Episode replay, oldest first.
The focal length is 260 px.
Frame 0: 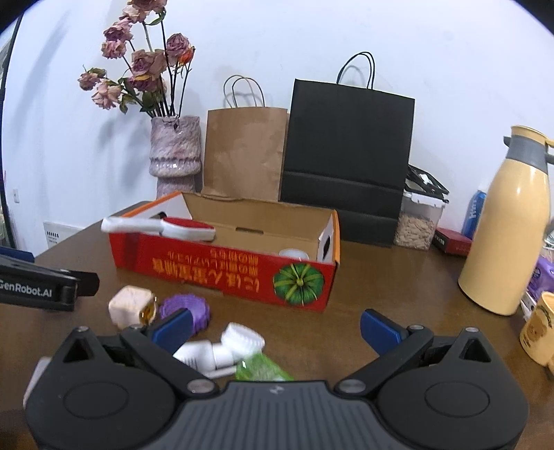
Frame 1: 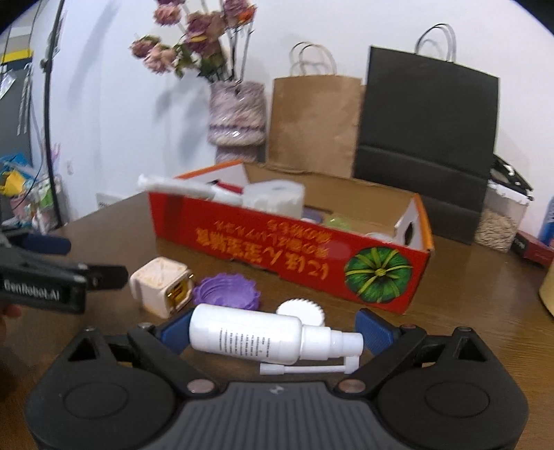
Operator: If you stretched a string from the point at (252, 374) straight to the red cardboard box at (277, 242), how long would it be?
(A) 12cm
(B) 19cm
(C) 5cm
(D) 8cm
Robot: A
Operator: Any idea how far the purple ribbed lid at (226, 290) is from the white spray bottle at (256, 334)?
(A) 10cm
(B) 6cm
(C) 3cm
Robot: A
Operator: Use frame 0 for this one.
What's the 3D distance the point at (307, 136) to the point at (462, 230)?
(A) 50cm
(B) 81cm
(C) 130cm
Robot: A
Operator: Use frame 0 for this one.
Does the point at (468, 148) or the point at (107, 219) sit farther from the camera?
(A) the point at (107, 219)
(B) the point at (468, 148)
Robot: B
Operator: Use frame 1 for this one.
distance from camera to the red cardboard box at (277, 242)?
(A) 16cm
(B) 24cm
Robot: B
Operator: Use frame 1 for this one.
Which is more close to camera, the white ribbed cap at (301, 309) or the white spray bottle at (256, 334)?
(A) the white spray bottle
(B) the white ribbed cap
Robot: A
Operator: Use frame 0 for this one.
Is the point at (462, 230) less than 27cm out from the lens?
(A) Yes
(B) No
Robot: B
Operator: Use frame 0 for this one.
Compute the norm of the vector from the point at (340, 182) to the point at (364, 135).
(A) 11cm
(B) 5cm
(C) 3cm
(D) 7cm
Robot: A
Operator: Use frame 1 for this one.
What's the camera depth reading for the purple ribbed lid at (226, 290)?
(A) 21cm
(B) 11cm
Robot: A
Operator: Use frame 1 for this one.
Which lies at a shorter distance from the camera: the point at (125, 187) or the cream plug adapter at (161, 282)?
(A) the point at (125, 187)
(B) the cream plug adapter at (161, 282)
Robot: B
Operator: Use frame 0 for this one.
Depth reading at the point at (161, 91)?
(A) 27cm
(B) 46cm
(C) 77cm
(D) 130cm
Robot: B
